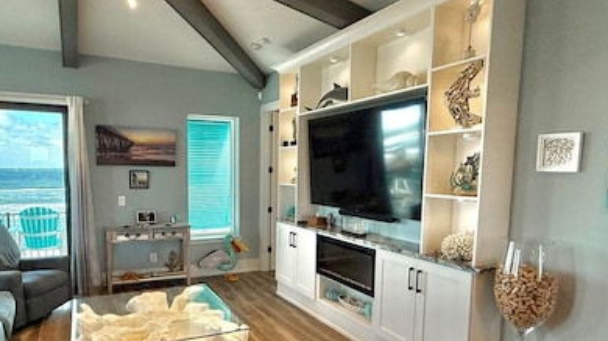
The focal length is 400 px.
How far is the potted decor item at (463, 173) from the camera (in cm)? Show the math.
Opposite edges: (473, 152), (469, 195)
True span ≈ 28.0 cm
Apparent span = √((473 − 469)² + (195 − 152)²) = 43 px
Distance = focal length × true span ÷ apparent span = 400 × 28.0 ÷ 43 = 260.5 cm
